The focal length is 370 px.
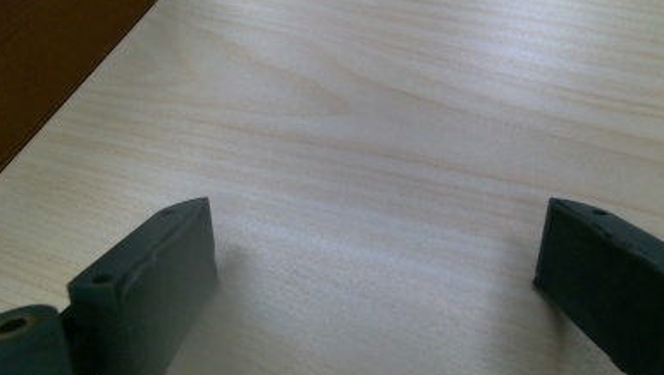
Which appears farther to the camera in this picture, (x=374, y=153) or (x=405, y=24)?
(x=405, y=24)

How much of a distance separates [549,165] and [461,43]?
0.186ft

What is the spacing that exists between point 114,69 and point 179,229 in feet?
0.298

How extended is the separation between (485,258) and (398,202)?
28 millimetres

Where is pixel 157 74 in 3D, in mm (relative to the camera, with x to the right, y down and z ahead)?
(-61, -40, 133)

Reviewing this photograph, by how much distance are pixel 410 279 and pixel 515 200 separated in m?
0.040

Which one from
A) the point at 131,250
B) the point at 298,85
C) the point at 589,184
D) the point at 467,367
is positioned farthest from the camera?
the point at 298,85

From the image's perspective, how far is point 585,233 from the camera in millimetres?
72

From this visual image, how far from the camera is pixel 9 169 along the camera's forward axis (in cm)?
11.6

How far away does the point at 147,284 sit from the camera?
6.3cm

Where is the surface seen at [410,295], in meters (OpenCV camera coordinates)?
(0.020, 0.028, 0.095)

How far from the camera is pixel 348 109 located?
0.124 m

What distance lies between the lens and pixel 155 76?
0.133 meters

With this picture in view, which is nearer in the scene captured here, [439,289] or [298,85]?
[439,289]

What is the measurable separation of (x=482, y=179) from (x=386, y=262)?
0.040 meters

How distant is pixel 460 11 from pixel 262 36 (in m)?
0.078

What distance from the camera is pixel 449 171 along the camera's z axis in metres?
0.112

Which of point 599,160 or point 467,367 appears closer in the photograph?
point 467,367

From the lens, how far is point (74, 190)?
0.112 meters

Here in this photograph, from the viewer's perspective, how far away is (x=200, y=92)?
129 millimetres

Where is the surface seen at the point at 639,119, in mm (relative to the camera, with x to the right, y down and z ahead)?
(102, -23, 120)

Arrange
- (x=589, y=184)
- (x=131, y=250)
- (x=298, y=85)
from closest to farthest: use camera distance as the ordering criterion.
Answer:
(x=131, y=250), (x=589, y=184), (x=298, y=85)

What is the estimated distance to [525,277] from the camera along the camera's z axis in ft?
0.316
